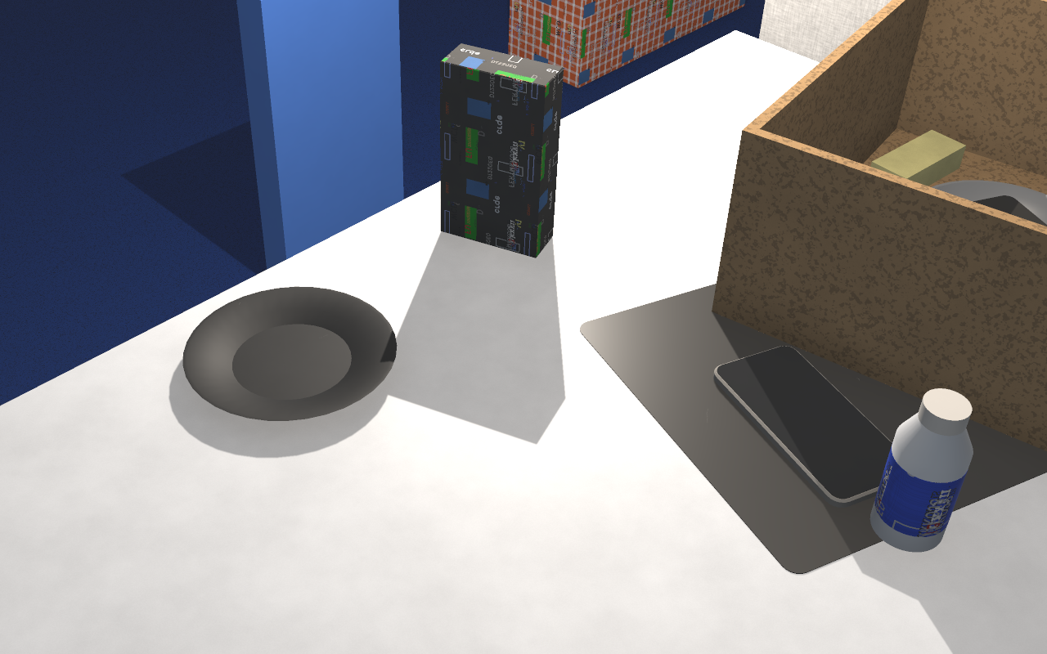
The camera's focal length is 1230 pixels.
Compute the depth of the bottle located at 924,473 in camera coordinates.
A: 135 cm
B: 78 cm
B
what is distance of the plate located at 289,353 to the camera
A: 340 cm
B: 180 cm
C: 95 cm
C
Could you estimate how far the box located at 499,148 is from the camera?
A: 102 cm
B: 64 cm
A
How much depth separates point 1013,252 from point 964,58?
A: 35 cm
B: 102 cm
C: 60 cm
A
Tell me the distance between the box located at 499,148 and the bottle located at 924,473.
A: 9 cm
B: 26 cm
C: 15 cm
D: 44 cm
D
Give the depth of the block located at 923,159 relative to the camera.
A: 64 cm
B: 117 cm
B
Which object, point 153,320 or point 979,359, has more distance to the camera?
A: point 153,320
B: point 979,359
A
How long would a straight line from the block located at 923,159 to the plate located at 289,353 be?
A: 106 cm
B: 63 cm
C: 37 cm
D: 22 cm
B
